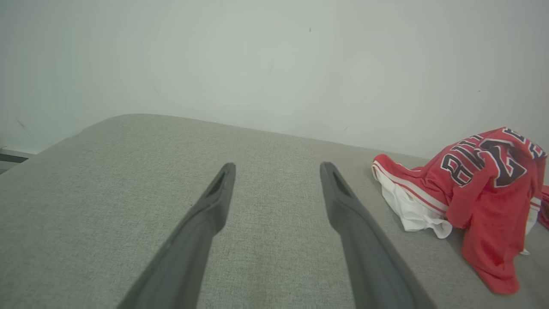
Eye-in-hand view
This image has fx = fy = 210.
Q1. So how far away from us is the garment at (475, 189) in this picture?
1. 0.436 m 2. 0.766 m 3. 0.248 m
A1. 3

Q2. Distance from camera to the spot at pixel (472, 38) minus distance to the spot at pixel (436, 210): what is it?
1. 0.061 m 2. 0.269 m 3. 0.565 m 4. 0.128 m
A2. 2

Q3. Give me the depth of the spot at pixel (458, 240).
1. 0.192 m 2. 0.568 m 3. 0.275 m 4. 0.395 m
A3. 3

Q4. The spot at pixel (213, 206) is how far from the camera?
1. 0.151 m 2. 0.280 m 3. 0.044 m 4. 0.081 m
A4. 4

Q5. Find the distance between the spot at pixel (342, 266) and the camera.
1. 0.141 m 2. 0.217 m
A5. 2

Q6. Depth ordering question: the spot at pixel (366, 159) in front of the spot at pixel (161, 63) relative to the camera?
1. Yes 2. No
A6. 1

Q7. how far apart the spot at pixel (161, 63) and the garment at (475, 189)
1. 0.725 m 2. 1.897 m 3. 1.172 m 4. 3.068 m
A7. 1

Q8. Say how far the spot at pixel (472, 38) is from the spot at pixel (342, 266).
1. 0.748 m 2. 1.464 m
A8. 1

